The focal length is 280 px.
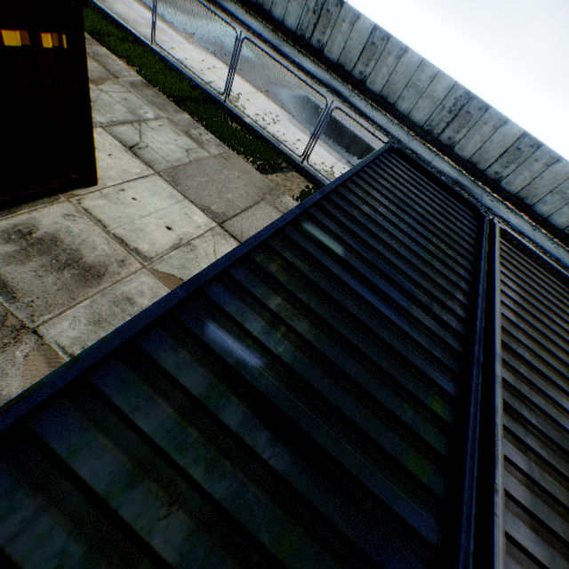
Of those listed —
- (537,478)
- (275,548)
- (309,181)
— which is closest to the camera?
(275,548)

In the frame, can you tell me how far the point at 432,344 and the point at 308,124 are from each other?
13327mm

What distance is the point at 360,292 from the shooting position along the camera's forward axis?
9.61ft

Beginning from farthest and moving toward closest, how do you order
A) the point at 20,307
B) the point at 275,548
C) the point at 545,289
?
the point at 545,289 > the point at 20,307 > the point at 275,548

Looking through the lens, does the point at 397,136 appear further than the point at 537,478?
Yes

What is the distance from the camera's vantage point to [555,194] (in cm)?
1734

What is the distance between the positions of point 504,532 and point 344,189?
3828 millimetres

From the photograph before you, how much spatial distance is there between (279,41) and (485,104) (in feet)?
45.4

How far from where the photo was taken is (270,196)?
8.38 meters

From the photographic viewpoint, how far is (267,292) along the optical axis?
2.42 m

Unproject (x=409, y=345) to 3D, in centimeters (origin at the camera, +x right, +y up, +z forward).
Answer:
(123, -60, 279)

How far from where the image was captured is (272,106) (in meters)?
12.4

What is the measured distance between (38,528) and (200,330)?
1149 mm

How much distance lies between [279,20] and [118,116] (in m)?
19.1

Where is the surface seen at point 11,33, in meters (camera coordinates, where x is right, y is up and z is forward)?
(-3.40, 3.13, 3.54)

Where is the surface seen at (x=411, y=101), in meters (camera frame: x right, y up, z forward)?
(8.27, 11.93, 18.58)

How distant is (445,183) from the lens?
5.89m

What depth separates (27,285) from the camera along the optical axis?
4.38 metres

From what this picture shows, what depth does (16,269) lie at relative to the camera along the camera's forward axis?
14.6 ft

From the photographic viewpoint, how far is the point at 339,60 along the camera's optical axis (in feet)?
63.7

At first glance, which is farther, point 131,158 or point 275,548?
point 131,158

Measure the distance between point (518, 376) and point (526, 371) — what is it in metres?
0.19

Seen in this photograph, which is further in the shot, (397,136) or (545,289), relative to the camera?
(397,136)
